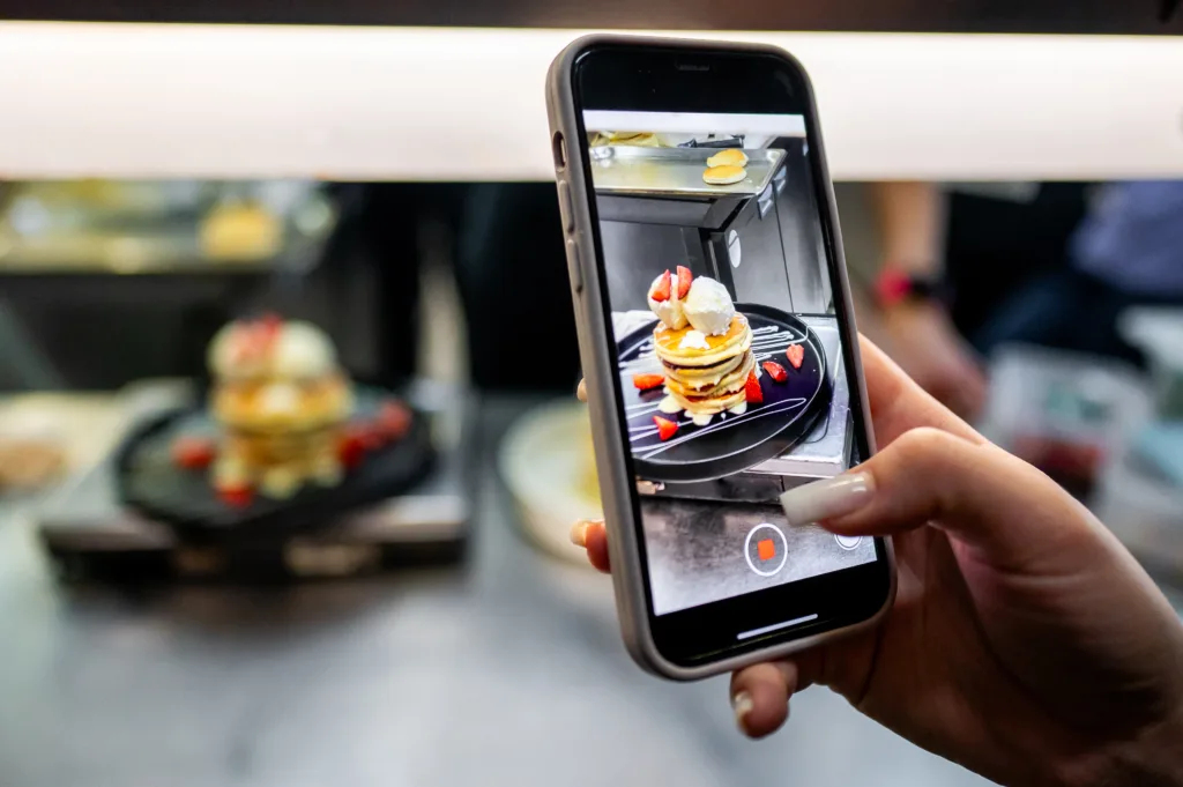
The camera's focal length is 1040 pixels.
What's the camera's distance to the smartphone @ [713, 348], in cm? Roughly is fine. Estimated at 24 cm.
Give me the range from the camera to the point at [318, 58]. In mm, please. 244 mm, roughly.
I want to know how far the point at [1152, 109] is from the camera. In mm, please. Estimated at 263 mm.
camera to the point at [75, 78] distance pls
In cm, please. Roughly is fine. I'd say 24 cm.
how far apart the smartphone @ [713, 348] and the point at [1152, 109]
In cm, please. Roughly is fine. roughly 13 cm
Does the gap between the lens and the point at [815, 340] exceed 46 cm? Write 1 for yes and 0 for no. 0
